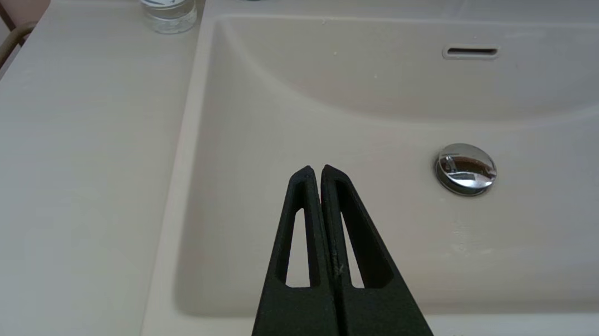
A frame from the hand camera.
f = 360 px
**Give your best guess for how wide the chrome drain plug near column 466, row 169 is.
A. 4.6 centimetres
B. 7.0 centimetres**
B.

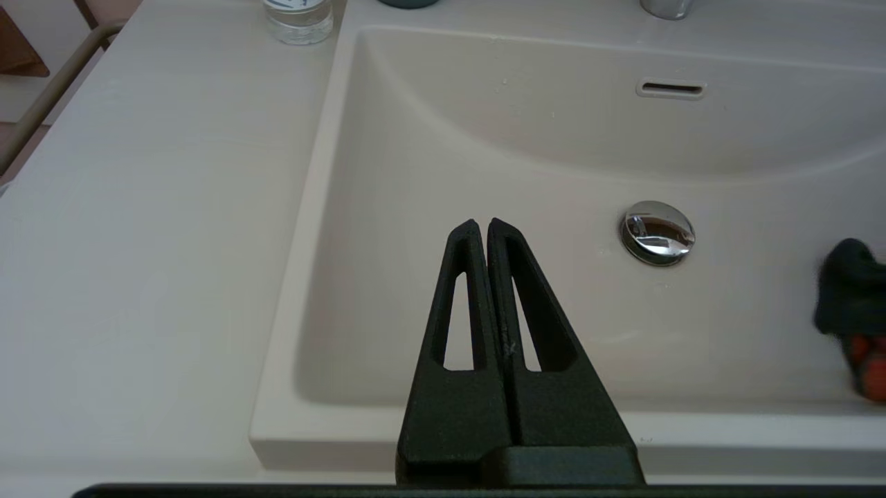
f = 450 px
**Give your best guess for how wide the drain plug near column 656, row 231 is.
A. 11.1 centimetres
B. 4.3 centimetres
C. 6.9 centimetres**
C.

